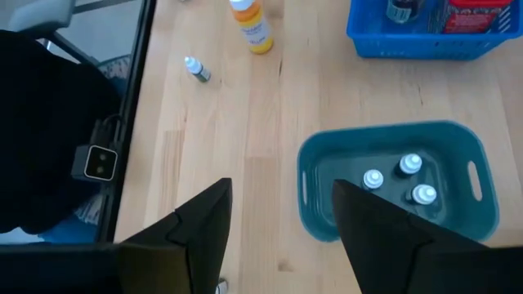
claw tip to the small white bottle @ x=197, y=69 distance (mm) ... 298
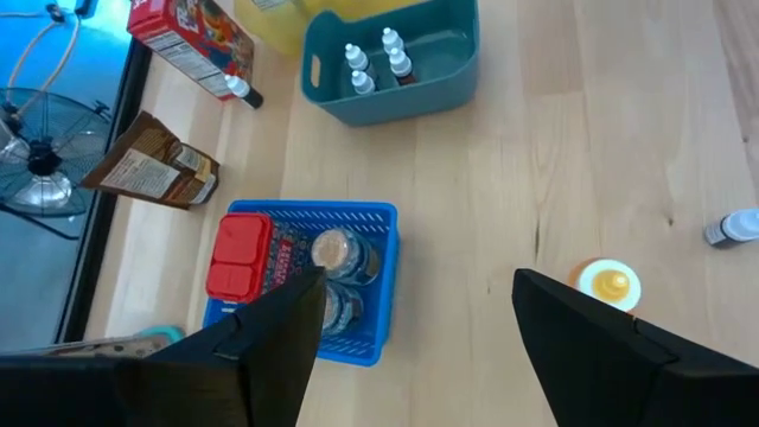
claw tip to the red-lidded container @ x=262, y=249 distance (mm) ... 192
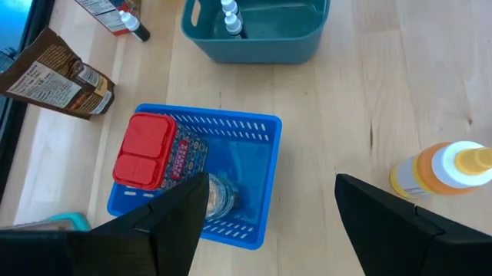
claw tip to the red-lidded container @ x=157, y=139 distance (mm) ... 135
